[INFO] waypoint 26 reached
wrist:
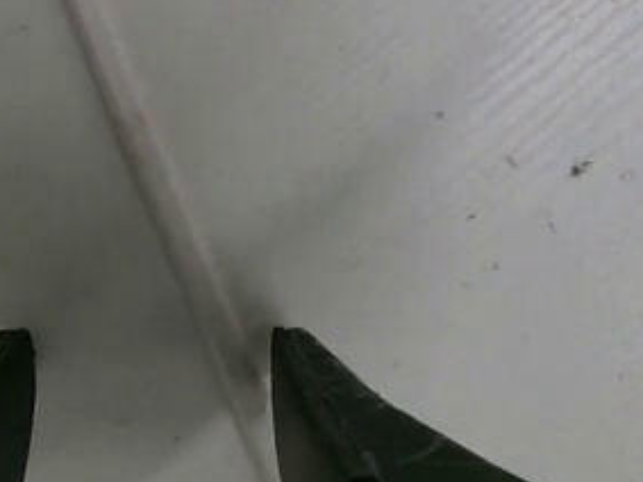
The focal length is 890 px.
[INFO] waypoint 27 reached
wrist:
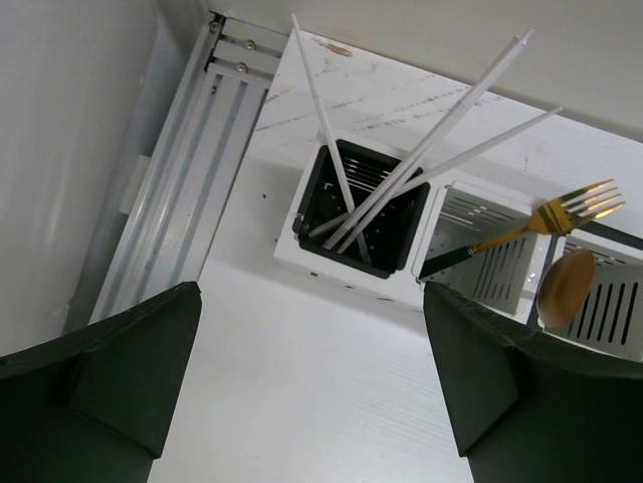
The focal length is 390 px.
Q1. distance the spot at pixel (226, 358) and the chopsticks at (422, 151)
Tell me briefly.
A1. Somewhere around 10.7 in.

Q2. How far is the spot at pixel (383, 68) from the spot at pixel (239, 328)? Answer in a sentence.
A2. I'd say 12.6 in.

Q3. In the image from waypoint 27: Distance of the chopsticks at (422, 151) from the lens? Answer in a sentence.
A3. The chopsticks at (422, 151) sit about 10.5 in away.

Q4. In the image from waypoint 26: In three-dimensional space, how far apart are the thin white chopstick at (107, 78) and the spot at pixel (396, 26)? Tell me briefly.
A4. roughly 1.6 in

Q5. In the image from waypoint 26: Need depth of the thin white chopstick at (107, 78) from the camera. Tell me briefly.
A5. 4.9 in.

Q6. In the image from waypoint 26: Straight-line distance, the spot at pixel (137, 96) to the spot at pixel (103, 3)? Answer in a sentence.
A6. They're about 0.6 in apart.

